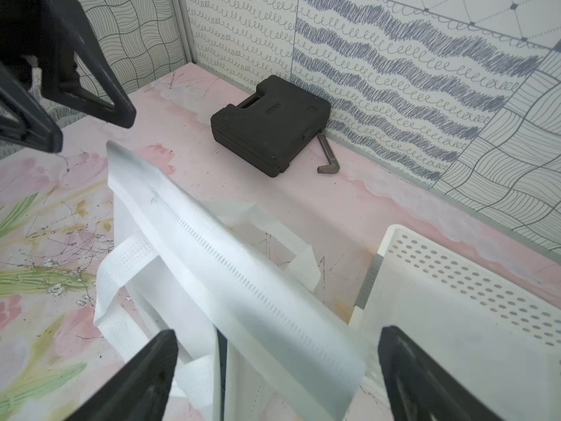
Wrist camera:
Operator: Find the difference in distance from the camera, pixel 359,154 versus pixel 104,288.
A. 19.7 cm
B. 39.7 cm
C. 28.0 cm
D. 13.9 cm
Robot: B
Operator: ok so pixel 139,84 and pixel 34,376, which one is further away from the camera in this shot
A. pixel 139,84
B. pixel 34,376
Robot: A
Operator: Report the point-to-point distance between pixel 127,274 and pixel 139,84.
A. 112.1 cm
B. 30.3 cm
C. 46.8 cm
D. 72.5 cm
Robot: D
Operator: how far away is pixel 404,154 from the camera in this shot
A. 11.6 cm
B. 25.0 cm
C. 54.1 cm
D. 5.4 cm
Robot: C
Operator: I want to know how far pixel 127,274 is from the camera.
A. 18.2 cm
B. 8.8 cm
Robot: A
Operator: what depth is pixel 92,71 at
A. 7.3 cm
B. 14.8 cm
Robot: B
